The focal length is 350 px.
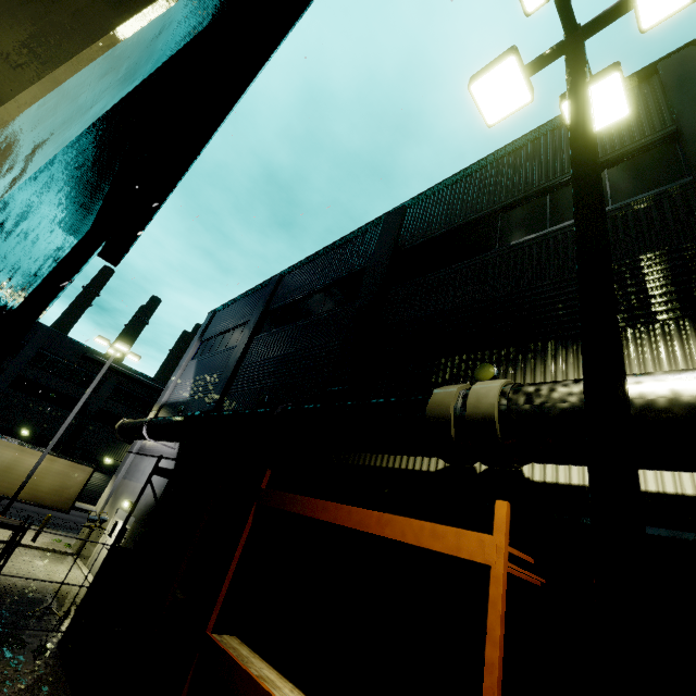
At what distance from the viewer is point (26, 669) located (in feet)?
23.9

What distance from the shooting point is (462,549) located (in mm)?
3586

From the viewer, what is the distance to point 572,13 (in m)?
4.04

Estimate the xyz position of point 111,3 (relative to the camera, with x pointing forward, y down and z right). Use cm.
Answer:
(245, -242, -166)

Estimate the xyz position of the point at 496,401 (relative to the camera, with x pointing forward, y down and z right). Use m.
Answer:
(4.50, 0.70, 1.92)

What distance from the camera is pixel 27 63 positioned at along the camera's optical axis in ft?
6.72

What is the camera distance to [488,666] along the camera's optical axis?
296cm

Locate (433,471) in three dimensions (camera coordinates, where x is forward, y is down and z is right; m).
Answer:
(6.46, 2.29, 1.58)

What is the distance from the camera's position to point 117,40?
2.48m

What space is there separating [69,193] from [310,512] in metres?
6.97

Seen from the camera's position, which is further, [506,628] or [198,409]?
[198,409]

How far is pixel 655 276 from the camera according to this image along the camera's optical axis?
5.64 m

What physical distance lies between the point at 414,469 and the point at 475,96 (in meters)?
6.22

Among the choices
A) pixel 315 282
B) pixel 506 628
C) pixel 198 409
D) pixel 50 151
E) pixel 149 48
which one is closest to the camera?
pixel 50 151

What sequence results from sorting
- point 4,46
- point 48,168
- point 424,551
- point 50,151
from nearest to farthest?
point 4,46 → point 50,151 → point 48,168 → point 424,551

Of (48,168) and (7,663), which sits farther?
(7,663)

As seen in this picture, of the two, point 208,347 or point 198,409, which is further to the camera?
point 208,347

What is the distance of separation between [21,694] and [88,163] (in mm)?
9848

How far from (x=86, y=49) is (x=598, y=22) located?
207 inches

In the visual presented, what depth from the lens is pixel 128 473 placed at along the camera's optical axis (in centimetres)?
1822

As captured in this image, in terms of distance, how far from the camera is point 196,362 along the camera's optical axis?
68.2ft

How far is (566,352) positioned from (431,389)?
262 centimetres

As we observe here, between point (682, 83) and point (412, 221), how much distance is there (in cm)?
685
